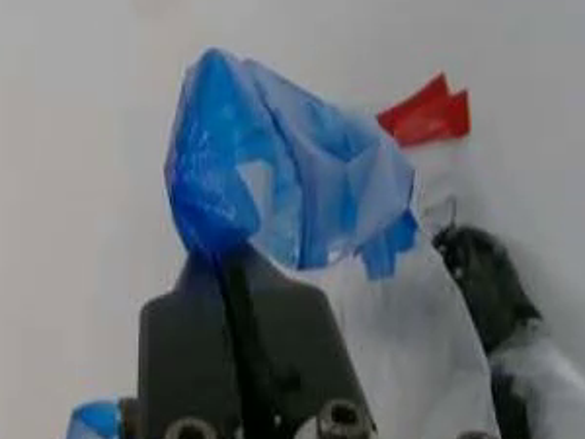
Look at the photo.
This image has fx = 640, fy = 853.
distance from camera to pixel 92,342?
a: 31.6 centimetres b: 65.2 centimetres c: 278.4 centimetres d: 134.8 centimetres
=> b: 65.2 centimetres
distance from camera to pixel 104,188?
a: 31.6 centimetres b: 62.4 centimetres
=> b: 62.4 centimetres
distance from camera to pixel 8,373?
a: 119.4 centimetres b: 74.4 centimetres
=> b: 74.4 centimetres
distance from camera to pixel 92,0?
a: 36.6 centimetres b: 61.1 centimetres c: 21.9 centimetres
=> b: 61.1 centimetres
